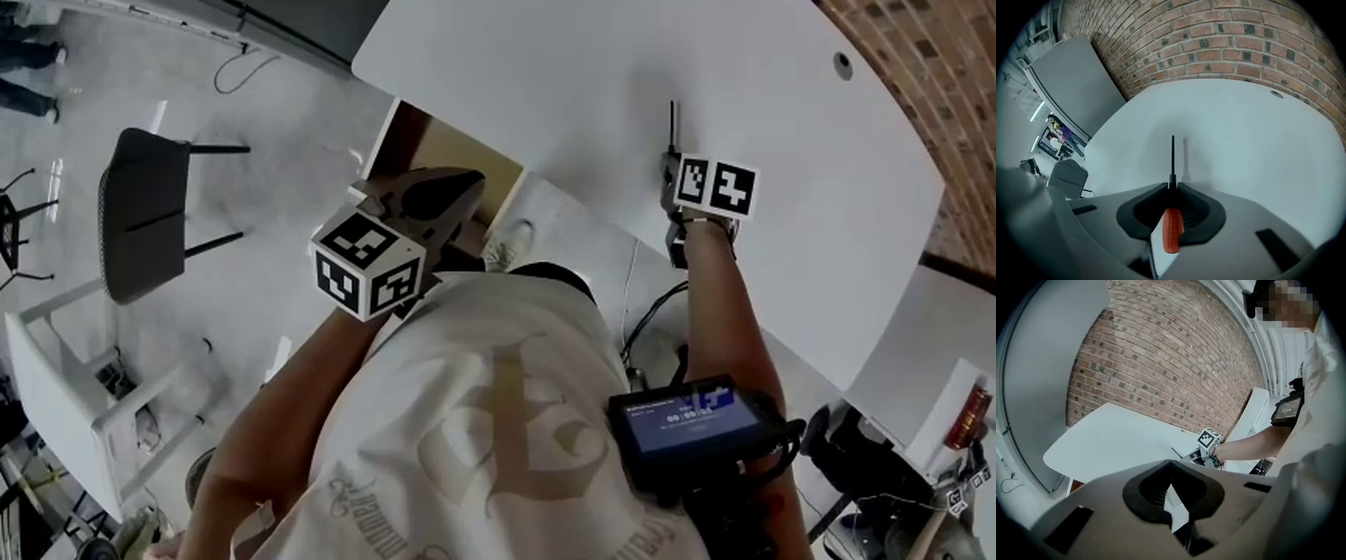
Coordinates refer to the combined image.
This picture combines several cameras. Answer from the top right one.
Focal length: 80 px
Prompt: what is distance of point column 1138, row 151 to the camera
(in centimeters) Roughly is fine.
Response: Looks like 19 cm.

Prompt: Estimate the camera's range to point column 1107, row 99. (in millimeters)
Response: It's 587 mm away.

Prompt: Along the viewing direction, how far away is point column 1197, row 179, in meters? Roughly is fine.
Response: Around 0.12 m.

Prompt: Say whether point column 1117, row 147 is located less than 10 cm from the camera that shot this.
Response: No.

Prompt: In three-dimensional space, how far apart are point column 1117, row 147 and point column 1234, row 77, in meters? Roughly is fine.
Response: Estimated: 0.55 m.

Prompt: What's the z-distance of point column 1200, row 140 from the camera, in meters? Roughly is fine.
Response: Somewhere near 0.15 m.

